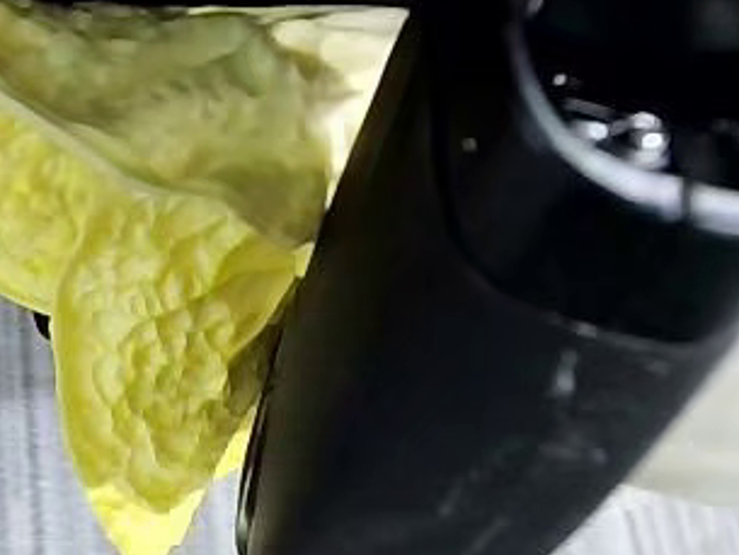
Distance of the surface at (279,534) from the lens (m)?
0.085
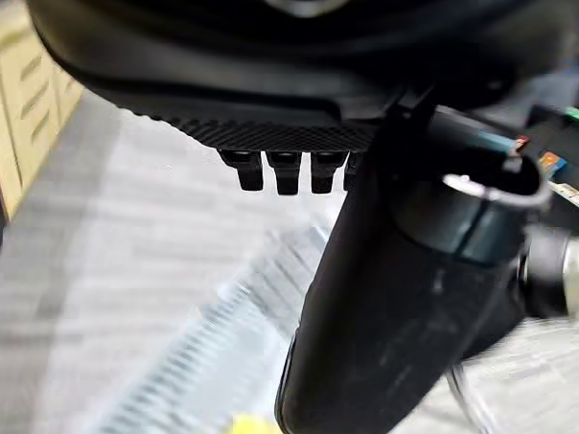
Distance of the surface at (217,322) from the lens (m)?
0.850
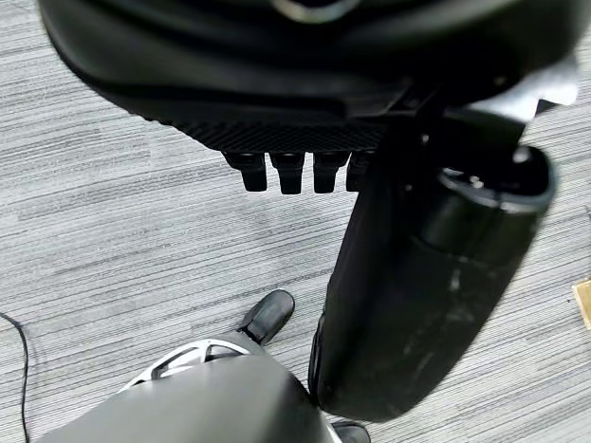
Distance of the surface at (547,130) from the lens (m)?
0.701
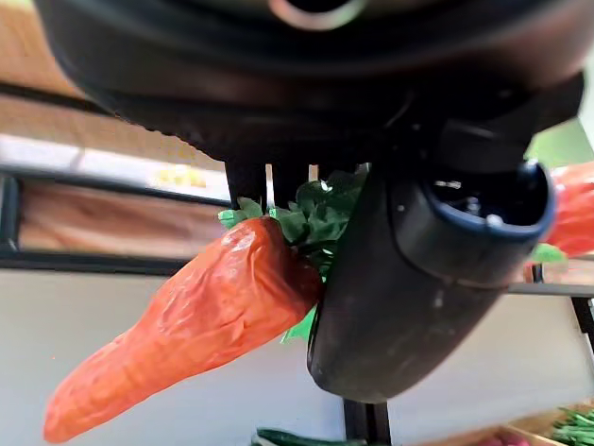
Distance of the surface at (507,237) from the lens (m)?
0.051
